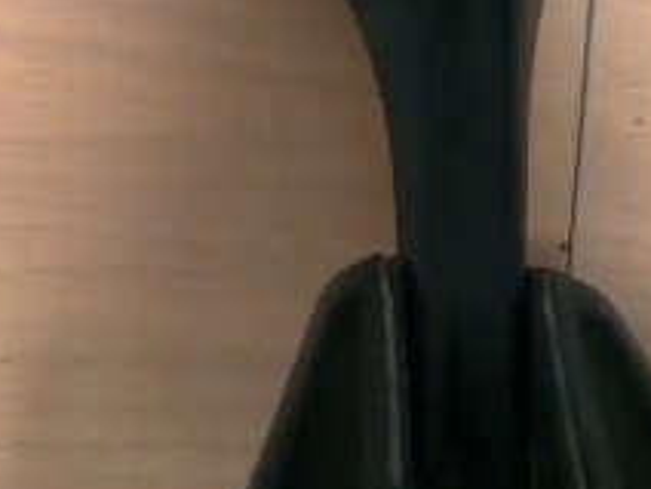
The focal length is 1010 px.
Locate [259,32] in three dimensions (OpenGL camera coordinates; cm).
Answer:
(-1.0, 3.3, -16.3)

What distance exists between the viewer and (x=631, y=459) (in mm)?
89

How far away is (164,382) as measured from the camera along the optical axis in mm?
146

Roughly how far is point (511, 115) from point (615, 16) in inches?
2.05

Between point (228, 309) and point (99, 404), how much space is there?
0.02 m

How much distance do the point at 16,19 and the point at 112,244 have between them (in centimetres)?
4.2

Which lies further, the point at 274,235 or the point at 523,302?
the point at 274,235

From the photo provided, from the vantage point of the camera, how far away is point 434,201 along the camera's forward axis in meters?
0.11

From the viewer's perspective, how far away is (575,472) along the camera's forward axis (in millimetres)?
87

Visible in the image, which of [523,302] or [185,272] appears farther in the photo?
[185,272]

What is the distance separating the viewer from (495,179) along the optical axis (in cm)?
11.4

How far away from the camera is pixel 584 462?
0.287 ft

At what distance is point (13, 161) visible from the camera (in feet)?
0.53

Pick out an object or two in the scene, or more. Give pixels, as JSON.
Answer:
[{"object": "black utensil handle", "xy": [443, 50]}]

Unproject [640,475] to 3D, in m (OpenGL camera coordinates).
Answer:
(0.028, -0.021, -0.087)

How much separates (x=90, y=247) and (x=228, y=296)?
0.02 m

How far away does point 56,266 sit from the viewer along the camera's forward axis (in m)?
0.16
